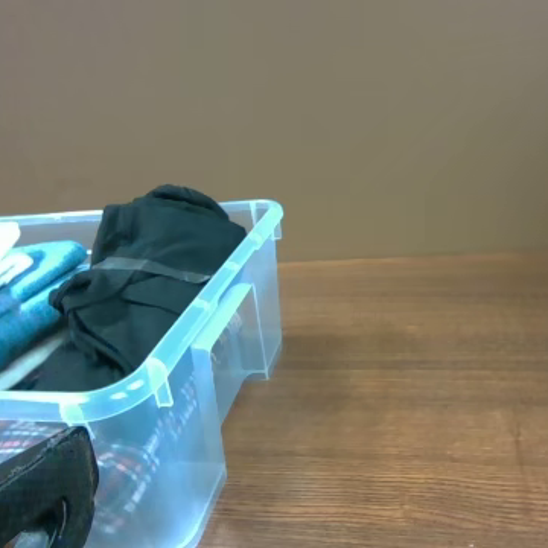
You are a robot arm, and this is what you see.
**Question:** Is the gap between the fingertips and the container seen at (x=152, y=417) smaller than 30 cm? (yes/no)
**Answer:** Yes

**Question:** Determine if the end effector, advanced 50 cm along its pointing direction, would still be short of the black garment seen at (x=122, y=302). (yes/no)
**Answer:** No

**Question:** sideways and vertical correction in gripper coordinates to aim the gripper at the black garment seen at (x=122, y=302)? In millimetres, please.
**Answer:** It's 147 mm to the left and 80 mm down.

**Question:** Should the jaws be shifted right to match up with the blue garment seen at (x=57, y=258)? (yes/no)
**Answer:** No

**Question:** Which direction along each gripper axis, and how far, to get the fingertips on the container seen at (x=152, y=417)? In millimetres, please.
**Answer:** Measured from the fingertips in the gripper's own frame, the container seen at (x=152, y=417) lies 91 mm to the left, 87 mm down and 109 mm forward.

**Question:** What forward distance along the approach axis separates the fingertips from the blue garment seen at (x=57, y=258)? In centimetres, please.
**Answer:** 28.7 cm more.

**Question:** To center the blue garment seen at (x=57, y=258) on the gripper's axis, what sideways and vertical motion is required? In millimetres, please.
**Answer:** Aligning the claw with the blue garment seen at (x=57, y=258) in gripper coordinates takes 232 mm to the left and 81 mm down.

